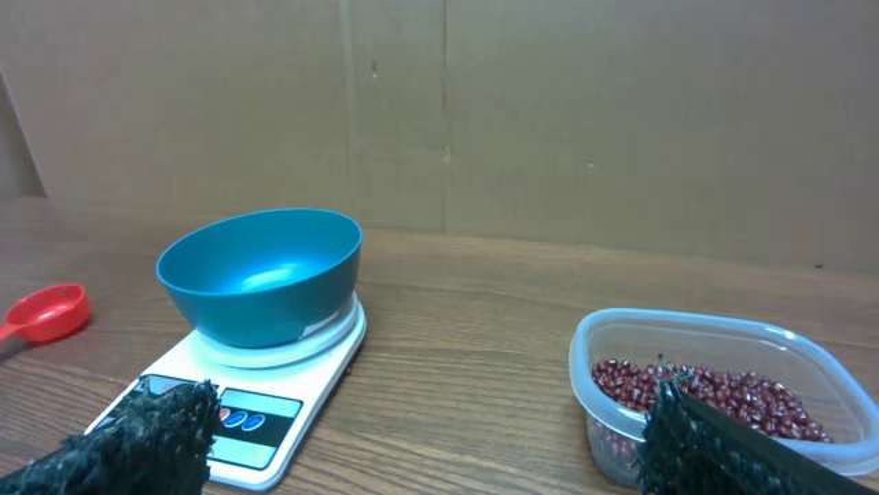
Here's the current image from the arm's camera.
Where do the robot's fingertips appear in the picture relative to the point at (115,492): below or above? above
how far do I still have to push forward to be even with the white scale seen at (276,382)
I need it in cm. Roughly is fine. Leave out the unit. 19
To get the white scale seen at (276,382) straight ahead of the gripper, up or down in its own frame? down
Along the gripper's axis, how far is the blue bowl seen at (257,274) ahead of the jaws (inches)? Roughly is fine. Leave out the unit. 13
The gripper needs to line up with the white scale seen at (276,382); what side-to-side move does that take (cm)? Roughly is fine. 12 to the left
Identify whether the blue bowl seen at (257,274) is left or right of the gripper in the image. left
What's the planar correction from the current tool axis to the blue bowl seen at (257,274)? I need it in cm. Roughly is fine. 18 to the left / 14 down
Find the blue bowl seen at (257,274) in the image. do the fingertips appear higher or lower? lower
